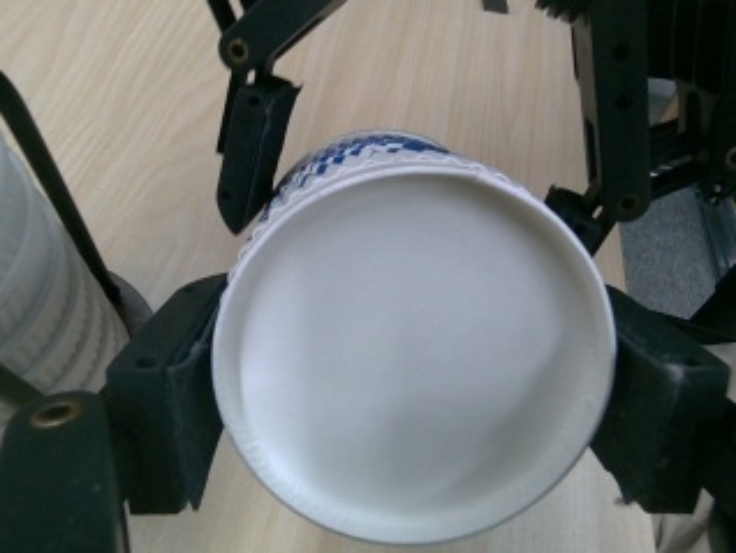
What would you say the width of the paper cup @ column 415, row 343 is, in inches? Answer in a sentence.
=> The paper cup @ column 415, row 343 measures 2.3 inches across.
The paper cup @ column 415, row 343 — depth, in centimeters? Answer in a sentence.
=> The range from the camera to the paper cup @ column 415, row 343 is 7.9 centimeters.
